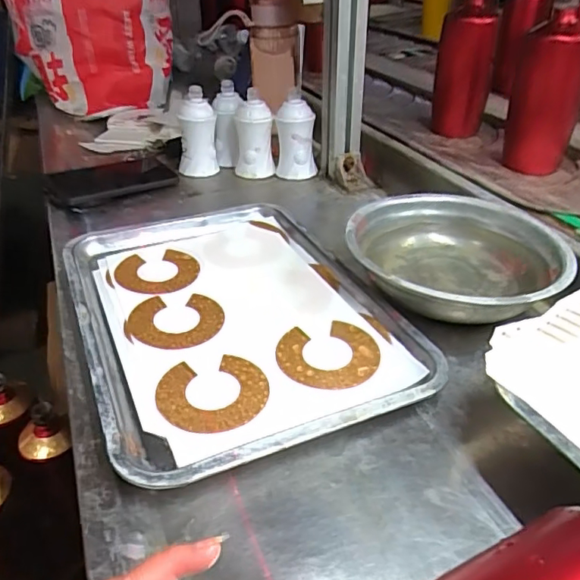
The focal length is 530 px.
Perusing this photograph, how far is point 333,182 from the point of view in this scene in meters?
0.756

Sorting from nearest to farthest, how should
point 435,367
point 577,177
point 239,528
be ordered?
point 239,528, point 435,367, point 577,177

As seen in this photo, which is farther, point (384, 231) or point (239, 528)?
point (384, 231)

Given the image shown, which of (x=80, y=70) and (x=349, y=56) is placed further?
(x=80, y=70)

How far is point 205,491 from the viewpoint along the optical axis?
0.337 m

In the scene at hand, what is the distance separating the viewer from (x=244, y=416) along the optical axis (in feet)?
1.254

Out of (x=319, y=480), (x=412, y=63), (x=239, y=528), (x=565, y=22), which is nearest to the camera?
(x=239, y=528)

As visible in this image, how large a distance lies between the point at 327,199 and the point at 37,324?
1.060 meters

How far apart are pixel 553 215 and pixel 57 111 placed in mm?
923

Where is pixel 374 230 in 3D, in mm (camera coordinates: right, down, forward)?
(90, -63, 569)

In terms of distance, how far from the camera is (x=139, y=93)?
1.036 m

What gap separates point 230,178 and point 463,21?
1.314 ft

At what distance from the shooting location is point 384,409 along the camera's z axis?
0.375 meters

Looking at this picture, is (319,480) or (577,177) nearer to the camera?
(319,480)

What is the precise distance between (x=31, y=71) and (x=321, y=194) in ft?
2.858

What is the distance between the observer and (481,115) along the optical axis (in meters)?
0.850

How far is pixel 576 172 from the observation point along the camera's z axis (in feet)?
2.395

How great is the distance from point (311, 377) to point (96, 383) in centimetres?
16.2

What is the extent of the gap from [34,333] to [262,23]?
106.1 centimetres

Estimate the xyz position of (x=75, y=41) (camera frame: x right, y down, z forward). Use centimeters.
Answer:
(-40.3, -46.7, 98.1)

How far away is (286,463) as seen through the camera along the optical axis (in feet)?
1.173

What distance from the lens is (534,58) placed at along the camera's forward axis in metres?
0.665

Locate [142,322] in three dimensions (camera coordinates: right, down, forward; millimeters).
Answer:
(-132, 29, 472)
